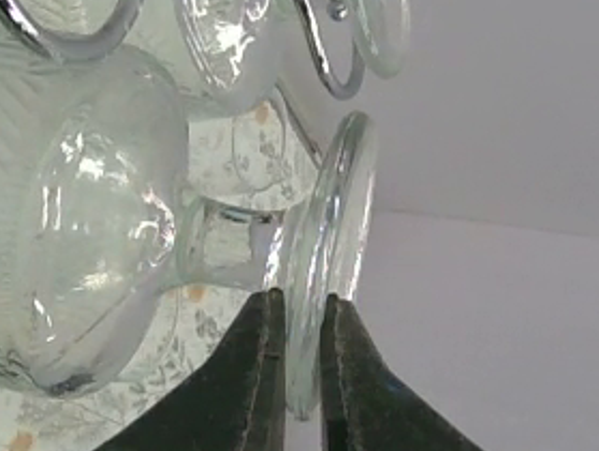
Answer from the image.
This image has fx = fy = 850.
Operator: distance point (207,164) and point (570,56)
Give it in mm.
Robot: 342
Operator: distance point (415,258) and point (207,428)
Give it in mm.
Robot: 972
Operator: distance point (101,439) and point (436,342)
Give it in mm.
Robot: 427
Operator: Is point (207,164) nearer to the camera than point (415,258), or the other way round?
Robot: point (207,164)
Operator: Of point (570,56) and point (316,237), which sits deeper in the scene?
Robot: point (570,56)
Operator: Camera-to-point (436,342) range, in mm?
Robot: 971
